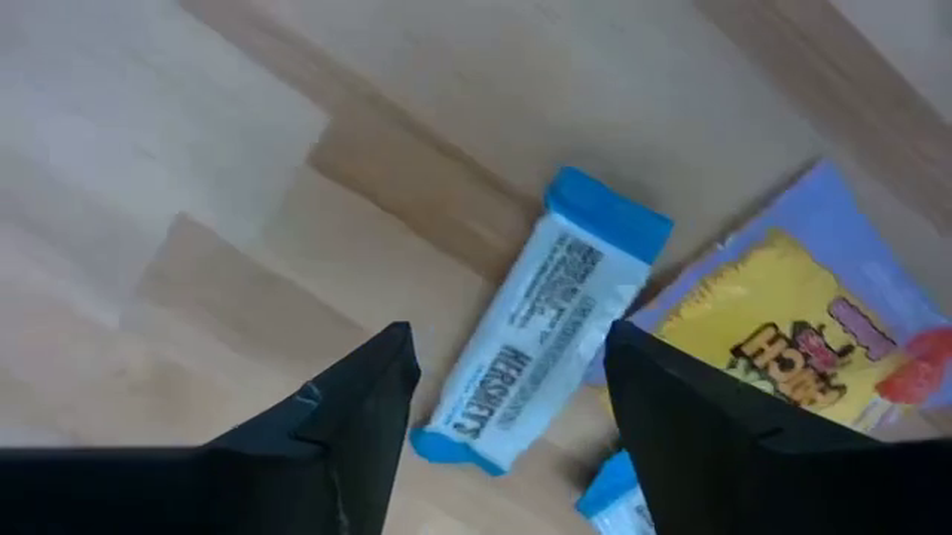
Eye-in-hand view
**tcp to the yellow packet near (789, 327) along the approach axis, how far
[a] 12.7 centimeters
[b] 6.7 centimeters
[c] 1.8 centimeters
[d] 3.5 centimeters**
[c]

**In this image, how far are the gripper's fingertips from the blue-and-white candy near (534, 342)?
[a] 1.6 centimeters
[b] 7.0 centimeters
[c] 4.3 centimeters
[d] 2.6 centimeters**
[a]

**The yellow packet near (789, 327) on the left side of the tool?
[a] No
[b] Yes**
[a]

